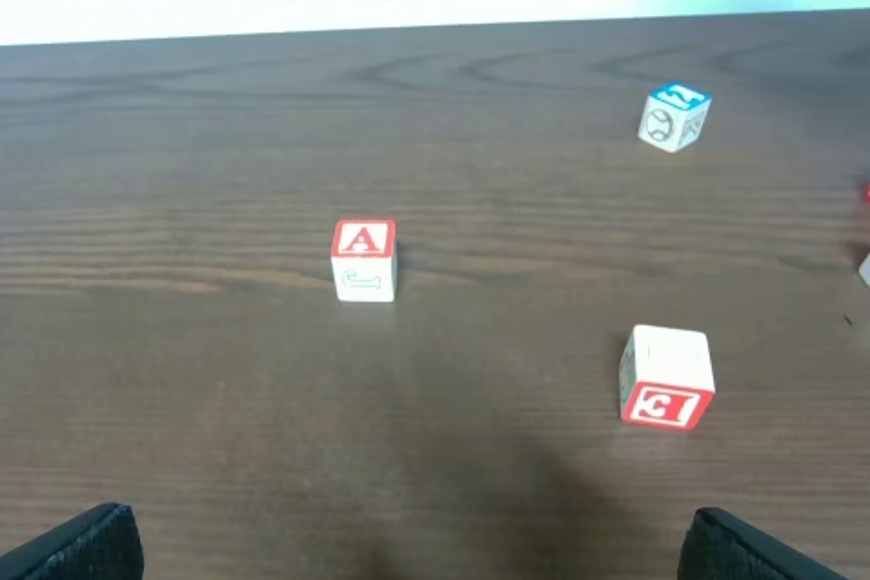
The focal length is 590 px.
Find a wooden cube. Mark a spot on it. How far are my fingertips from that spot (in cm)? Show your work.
Where the fingertips would meet: pixel (400, 537), depth ≈ 9.5 cm
Wooden cube: pixel (665, 364), depth ≈ 23.8 cm
Ahead = object depth - fingertip depth = 23.8 - 9.5 = 14.3 cm
Right of the fingertips ≈ 10.5 cm
Down from the fingertips ≈ -1.9 cm
Distance = √(ahead² + right² + down²) = √(14.3² + 10.5² + (-1.9)²) = 17.8 cm
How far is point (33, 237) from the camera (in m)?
0.359
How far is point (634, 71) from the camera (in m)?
0.475
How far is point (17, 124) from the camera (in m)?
0.456
